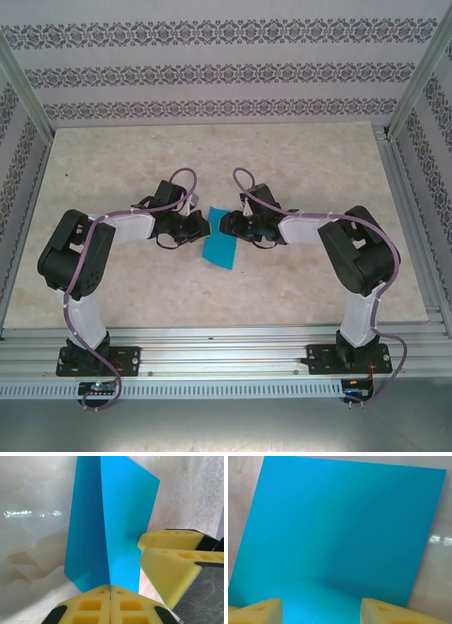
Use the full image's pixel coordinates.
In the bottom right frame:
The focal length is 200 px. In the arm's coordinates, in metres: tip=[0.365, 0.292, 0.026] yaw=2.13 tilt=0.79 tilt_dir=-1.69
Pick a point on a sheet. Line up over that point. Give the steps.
Sheet: pixel (340, 526)
Where the gripper would land: (330, 603)
Gap right in the image: about 0.006 m
Gap up in the image: about 0.039 m
Image right, in the arm's axes = (cos(yaw), sin(yaw)) = (cos(2.13), sin(2.13)) = (-0.531, 0.848)
Image up, in the arm's axes = (-sin(yaw), cos(yaw)) = (-0.848, -0.531)
Move = gap right * image right + gap up * image up = 0.006 * (-0.531, 0.848) + 0.039 * (-0.848, -0.531) = (-0.036, -0.016) m
Goal = tip + move = (0.365, 0.292) + (-0.036, -0.016) = (0.329, 0.276) m
Distance to move = sqrt((-0.036)^2 + (-0.016)^2) = 0.039 m
Lined up before moving (within 0.02 m)? 0.039 >= 0.02, so no
